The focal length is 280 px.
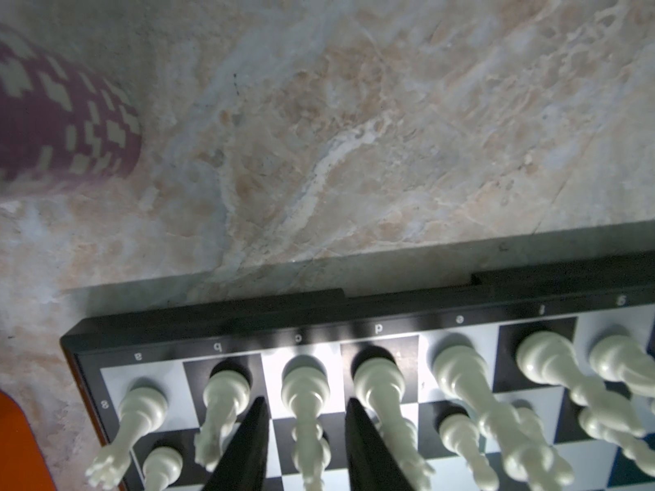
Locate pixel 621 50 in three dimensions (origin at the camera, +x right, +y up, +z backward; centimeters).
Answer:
(10.4, 6.5, -10.9)

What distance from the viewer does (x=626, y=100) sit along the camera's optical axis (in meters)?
0.114

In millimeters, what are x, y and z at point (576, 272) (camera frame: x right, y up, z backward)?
(98, -10, -118)

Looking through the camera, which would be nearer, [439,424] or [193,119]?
[193,119]

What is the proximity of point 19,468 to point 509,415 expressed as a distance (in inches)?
8.13

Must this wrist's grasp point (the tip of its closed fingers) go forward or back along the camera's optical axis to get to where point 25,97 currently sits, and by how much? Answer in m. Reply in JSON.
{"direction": "back", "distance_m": 0.040}

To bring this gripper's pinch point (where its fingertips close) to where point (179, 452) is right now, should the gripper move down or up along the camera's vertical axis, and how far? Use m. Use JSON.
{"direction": "down", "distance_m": 0.033}

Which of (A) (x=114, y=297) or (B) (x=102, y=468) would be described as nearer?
(B) (x=102, y=468)

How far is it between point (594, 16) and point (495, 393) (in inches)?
5.33

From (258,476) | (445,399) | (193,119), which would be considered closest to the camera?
(258,476)

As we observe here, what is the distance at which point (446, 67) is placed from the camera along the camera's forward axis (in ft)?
0.340

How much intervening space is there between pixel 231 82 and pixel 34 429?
0.182 m

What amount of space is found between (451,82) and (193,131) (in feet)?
0.313

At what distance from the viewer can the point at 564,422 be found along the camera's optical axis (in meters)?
0.131

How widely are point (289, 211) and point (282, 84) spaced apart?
0.043 metres

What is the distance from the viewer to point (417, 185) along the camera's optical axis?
0.372 feet

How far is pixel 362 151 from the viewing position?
108mm

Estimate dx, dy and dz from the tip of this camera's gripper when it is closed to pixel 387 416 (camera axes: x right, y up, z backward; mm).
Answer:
(28, 0, 1)

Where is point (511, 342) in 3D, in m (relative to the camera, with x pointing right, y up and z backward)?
(0.073, -0.037, -0.117)

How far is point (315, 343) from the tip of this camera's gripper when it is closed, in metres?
0.023

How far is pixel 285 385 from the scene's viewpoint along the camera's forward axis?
107 millimetres

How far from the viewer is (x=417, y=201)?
11.5cm

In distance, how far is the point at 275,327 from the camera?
0.104m

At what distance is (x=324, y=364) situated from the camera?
0.111 metres

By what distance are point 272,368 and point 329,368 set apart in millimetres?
23

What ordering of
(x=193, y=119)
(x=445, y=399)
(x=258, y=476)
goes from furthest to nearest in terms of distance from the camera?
1. (x=445, y=399)
2. (x=193, y=119)
3. (x=258, y=476)

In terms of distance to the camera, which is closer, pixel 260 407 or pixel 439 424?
pixel 260 407
